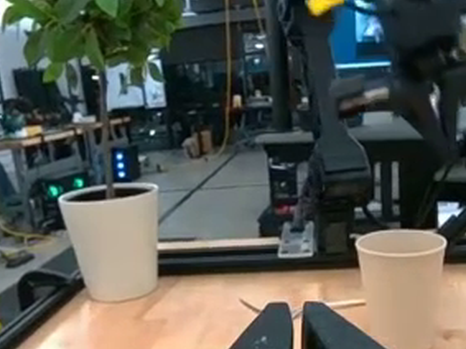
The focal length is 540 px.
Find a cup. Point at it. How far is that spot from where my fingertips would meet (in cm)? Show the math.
Where the fingertips would meet: at (292, 334), depth ≈ 11.0 cm
Cup: at (400, 308), depth ≈ 50.8 cm
Forward = object depth - fingertip depth = 50.8 - 11.0 = 39.8 cm
Right of the fingertips ≈ 14.0 cm
Down from the fingertips ≈ 4.5 cm
Distance = sqrt(forward^2 + right^2 + down^2) = sqrt(39.8^2 + 14.0^2 + 4.5^2) = 42.4 cm
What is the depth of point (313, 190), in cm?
76.1
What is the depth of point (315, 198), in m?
0.756
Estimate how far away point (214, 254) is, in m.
0.845
